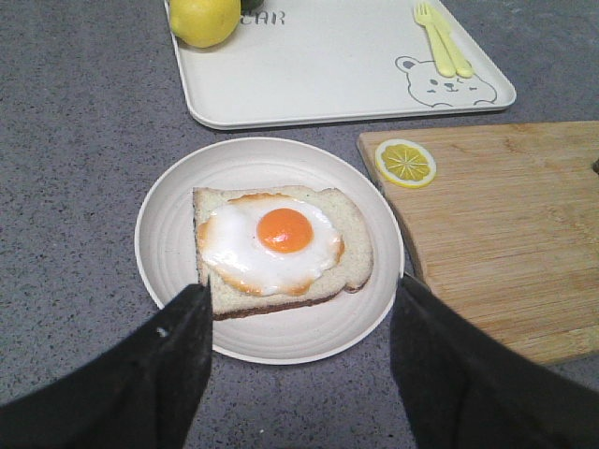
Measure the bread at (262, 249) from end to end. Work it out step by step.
True size ≈ 13.2 cm
Opposite edges: (197, 254), (369, 241)
Size in pixels = √((369 − 197)² + (254 − 241)²) = 172 px
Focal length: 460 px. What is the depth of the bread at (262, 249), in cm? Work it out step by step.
Depth = focal length × true size / size in pixels = 460 × 13.2 / 172 = 35.3 cm
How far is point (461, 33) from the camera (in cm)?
60.8
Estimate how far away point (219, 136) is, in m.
0.43
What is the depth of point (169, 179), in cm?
35.9
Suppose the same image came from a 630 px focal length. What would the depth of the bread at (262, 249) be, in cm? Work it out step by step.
Depth = focal length × true size / size in pixels = 630 × 13.2 / 172 = 48.3 cm
